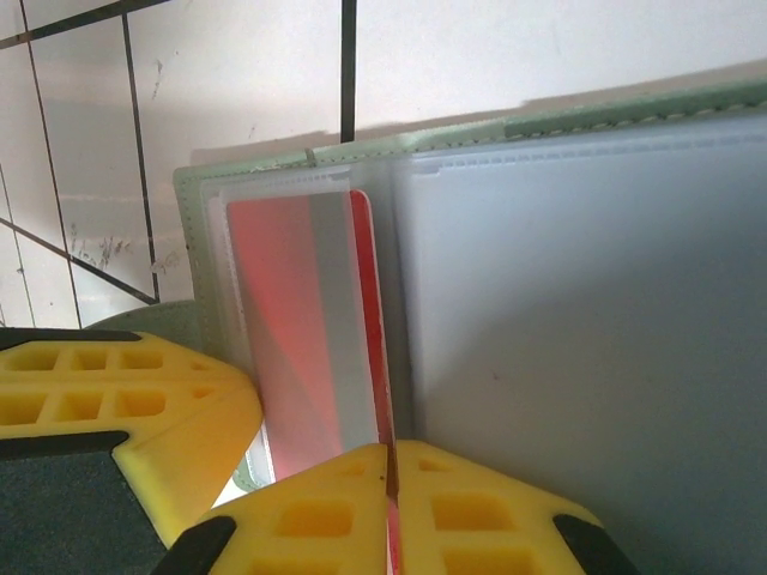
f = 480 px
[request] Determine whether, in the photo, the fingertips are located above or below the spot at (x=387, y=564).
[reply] Above
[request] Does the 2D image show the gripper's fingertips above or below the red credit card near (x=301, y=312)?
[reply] Below
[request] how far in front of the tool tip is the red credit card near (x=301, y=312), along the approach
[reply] 1.2 inches
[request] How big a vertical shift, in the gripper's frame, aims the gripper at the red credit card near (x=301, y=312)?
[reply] Up 0.7 inches
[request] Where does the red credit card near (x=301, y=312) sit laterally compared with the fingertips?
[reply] Left 0.8 inches
